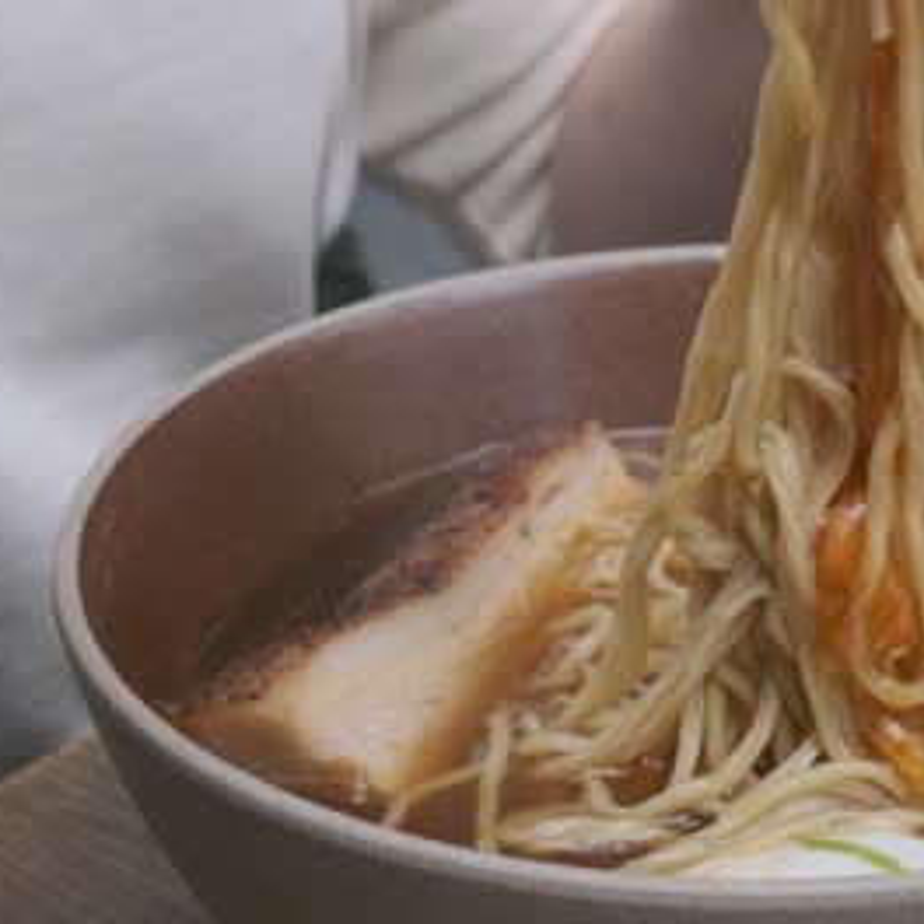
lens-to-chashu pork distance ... 48.9 centimeters
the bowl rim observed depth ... 37.2 centimeters
